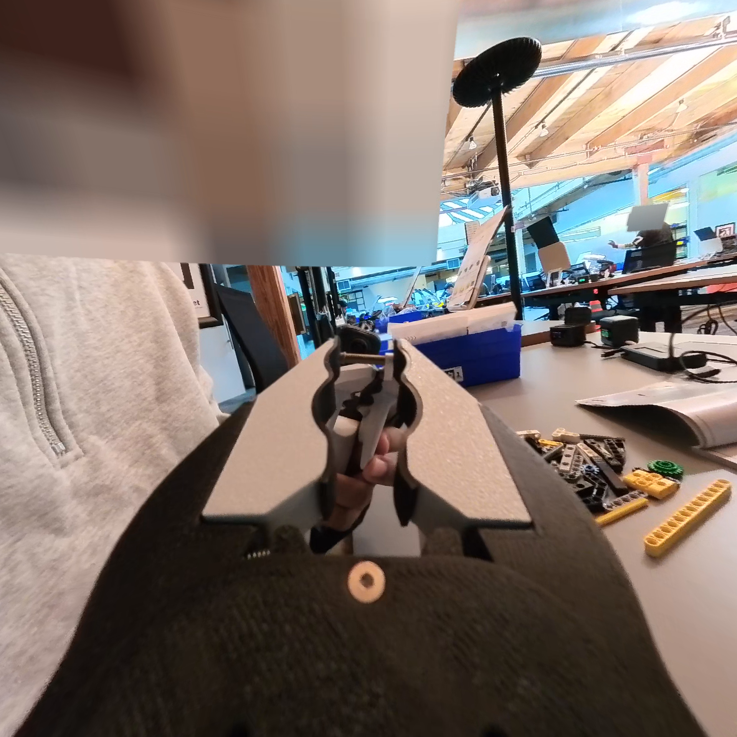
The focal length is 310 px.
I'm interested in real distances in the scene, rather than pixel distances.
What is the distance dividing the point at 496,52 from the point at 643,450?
1.84 metres

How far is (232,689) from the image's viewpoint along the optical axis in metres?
0.04

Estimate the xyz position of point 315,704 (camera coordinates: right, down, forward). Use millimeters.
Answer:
(-7, 42, 38)

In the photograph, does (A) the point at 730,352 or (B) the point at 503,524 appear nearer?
(B) the point at 503,524

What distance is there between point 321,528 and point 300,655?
18.8 cm

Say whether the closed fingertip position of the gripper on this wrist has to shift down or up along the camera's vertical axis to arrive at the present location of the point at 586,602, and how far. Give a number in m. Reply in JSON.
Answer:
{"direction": "down", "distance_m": 0.053}

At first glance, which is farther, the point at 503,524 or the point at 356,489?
the point at 356,489

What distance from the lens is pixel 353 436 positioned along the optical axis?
0.23 m

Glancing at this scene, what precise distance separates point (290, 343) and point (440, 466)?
195.5cm

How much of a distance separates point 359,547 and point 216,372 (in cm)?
438.6

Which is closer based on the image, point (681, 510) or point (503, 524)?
point (503, 524)

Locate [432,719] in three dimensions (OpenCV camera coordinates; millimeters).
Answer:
(8, 43, 38)

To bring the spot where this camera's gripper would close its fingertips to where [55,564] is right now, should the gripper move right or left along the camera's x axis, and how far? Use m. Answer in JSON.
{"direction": "left", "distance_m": 0.139}

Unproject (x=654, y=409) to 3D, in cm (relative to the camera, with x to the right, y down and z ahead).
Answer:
(33.7, 4.9, 36.4)

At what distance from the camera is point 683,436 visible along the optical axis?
0.30 metres

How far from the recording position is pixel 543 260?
8.753 feet

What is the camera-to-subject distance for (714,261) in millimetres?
3158

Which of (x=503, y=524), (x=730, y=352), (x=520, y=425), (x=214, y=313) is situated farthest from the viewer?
(x=214, y=313)

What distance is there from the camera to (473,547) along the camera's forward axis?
0.06 meters

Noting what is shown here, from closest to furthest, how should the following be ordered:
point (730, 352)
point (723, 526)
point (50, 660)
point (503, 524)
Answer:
point (503, 524) < point (50, 660) < point (723, 526) < point (730, 352)

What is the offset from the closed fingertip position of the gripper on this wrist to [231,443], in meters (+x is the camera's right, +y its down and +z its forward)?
(-0.035, 0.034, -0.073)

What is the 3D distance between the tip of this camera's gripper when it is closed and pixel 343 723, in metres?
0.13

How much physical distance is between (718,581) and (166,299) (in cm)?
41.4

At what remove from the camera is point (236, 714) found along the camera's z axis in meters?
0.04

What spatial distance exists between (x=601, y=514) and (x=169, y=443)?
1.046 feet

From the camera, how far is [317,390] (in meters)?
0.10

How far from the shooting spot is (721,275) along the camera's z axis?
1.51m
